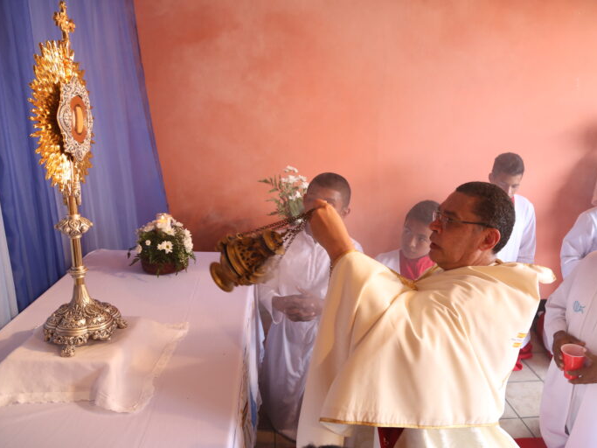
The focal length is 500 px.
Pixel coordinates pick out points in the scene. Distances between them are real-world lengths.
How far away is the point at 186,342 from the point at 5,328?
2.81 ft

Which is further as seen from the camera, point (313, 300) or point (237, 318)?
point (313, 300)

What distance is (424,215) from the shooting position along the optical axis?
393 cm

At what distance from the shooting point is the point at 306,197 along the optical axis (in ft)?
12.2

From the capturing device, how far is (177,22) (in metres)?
4.25

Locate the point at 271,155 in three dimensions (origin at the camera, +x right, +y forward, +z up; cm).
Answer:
(-25, 461, 63)

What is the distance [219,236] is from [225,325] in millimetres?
2278

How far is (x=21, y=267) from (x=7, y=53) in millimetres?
1050

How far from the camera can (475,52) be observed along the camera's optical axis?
4676mm

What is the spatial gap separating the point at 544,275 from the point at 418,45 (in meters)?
3.33

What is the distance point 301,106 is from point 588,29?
2938mm

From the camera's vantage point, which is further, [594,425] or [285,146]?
[285,146]

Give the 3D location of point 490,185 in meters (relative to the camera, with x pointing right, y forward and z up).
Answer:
(0.71, 1.82, 0.14)

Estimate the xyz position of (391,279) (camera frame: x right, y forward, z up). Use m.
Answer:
(0.32, 1.72, -0.19)

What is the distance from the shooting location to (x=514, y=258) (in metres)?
4.72

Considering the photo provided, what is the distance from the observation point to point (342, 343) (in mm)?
1622

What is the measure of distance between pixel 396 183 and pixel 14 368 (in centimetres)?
374

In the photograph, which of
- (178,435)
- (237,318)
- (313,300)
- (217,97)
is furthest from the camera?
(217,97)

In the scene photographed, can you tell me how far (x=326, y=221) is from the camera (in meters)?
1.68

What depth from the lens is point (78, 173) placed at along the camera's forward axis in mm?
2043

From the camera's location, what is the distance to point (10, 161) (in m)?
2.44

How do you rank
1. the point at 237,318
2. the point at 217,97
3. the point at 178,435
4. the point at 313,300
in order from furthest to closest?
the point at 217,97
the point at 313,300
the point at 237,318
the point at 178,435
